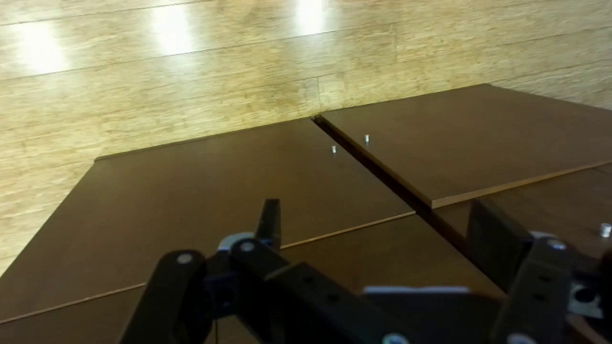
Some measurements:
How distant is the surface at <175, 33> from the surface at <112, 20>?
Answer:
Roughly 0.167m.
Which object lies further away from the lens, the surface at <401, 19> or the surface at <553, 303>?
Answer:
My answer is the surface at <401, 19>.
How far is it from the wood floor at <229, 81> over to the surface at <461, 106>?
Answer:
Straight line: 0.749m.
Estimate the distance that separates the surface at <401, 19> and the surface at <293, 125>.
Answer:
Around 0.530m.
